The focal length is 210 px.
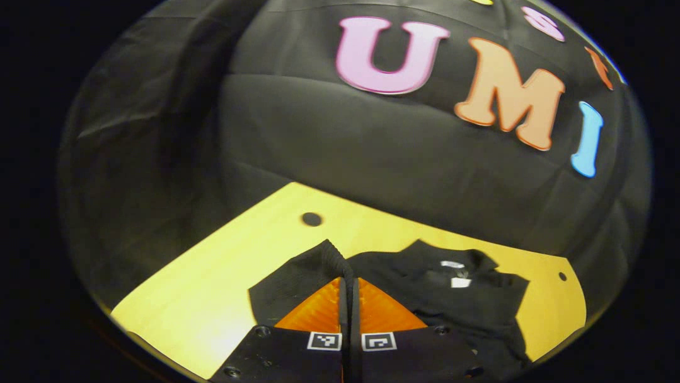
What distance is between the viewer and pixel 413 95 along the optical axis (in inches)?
16.59

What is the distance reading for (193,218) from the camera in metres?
0.617

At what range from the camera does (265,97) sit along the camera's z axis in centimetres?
53.9

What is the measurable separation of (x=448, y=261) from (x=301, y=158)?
0.485 metres

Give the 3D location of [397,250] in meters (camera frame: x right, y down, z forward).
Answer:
(0.111, 0.132, 0.365)

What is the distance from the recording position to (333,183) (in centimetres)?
56.9

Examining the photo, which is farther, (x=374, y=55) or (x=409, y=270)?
(x=374, y=55)

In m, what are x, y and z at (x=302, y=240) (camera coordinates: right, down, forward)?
(-0.070, 0.101, 0.351)

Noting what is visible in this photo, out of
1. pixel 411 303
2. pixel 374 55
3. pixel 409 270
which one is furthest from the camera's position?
pixel 374 55

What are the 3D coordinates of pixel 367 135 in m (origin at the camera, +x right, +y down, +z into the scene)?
(0.071, -0.165, 0.494)

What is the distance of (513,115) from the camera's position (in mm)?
335

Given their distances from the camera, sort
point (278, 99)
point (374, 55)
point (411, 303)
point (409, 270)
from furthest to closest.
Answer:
1. point (278, 99)
2. point (374, 55)
3. point (409, 270)
4. point (411, 303)

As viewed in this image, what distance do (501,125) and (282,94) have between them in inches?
24.89

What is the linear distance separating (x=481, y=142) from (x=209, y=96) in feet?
2.844

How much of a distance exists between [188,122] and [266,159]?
323mm

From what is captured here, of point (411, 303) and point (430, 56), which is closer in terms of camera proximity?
point (411, 303)

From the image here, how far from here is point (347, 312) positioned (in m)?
0.091

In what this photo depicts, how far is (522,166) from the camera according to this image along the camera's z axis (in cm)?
37.2

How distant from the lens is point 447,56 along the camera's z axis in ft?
1.129

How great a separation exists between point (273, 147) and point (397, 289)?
1.786ft

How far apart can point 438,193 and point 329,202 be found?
0.288m

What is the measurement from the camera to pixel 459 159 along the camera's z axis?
1.433ft
